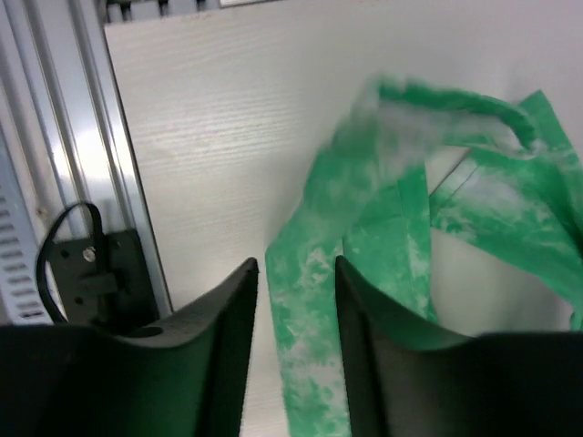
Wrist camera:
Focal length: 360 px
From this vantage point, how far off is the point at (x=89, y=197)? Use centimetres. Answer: 28.7 cm
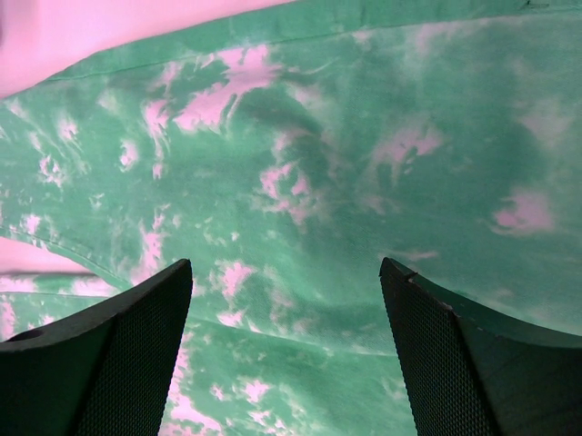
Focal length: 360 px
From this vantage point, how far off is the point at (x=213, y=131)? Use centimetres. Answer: 21.6 cm
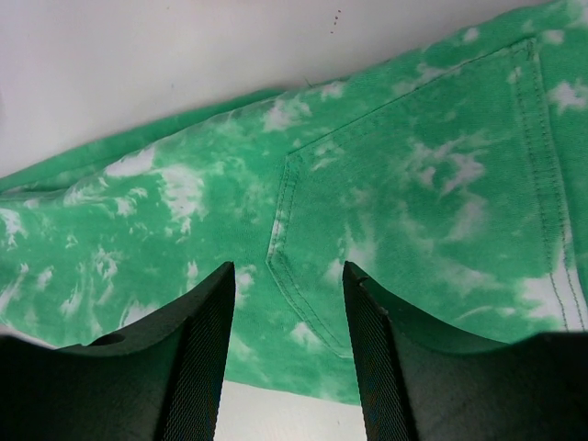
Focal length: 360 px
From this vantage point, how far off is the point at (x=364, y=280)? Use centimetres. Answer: 12.0 cm
